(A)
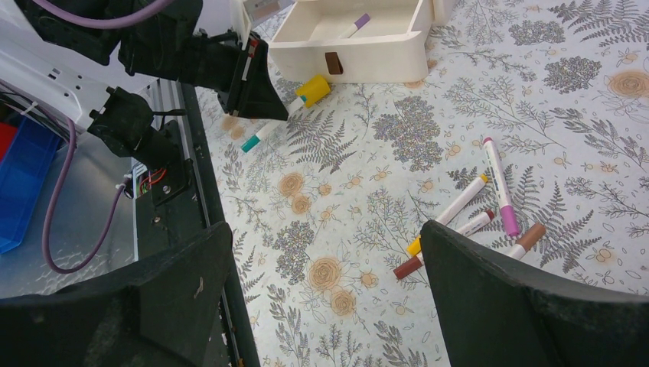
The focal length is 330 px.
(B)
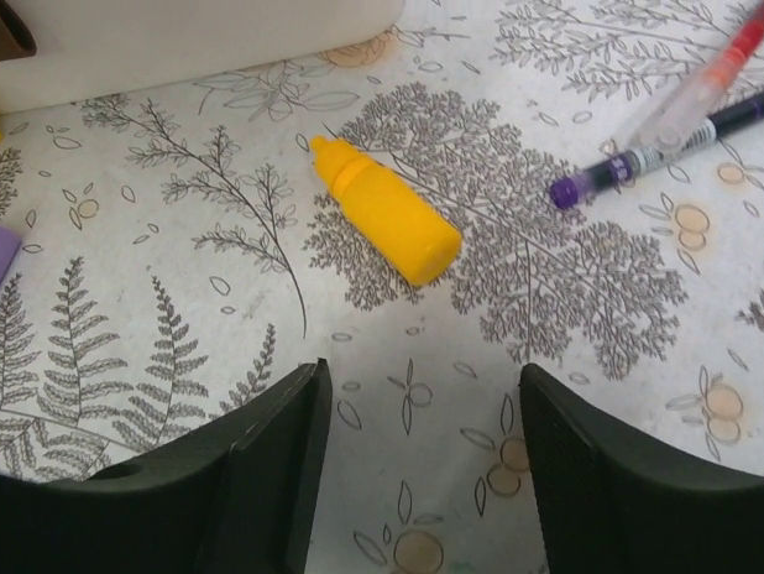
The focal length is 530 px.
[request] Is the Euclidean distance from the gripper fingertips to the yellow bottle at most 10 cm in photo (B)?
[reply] Yep.
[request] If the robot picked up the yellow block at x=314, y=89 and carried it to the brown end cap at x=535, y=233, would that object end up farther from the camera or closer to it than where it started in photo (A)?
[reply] closer
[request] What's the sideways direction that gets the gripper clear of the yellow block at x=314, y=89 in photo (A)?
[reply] right
